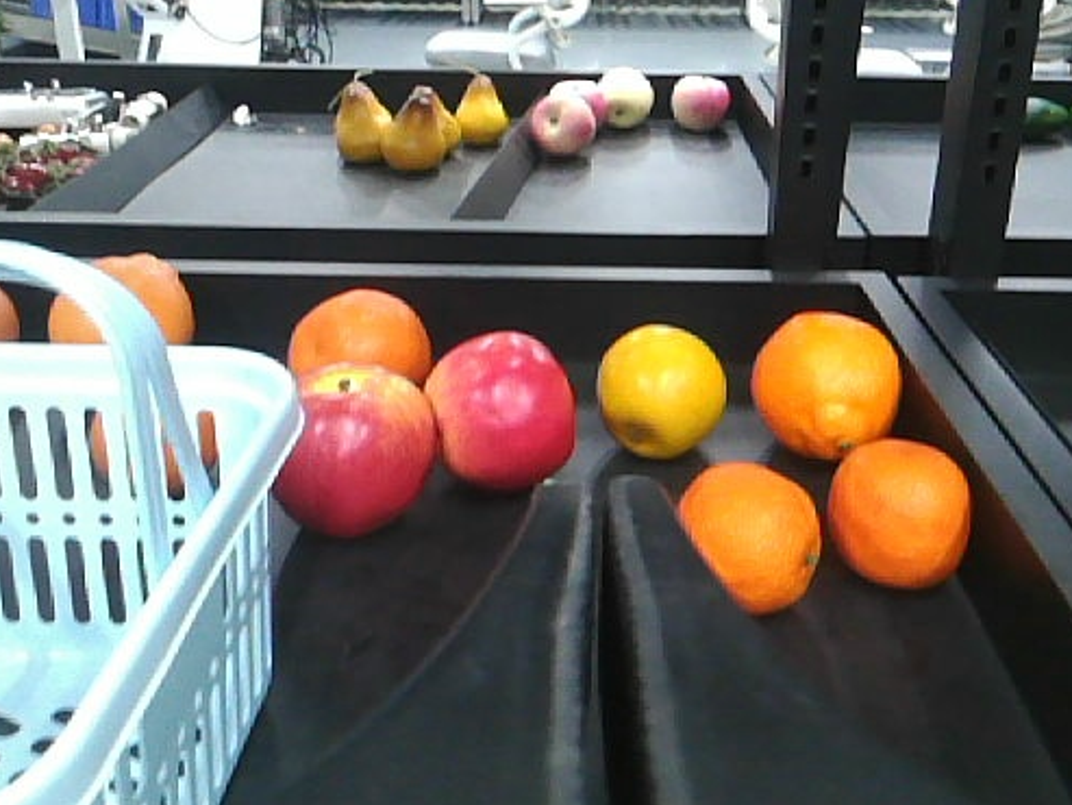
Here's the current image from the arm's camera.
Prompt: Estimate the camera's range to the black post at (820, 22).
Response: 30.7 inches

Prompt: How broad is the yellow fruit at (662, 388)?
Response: 3.3 inches

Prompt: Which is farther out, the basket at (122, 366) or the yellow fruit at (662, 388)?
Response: the yellow fruit

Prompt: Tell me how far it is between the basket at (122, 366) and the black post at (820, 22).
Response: 23.2 inches

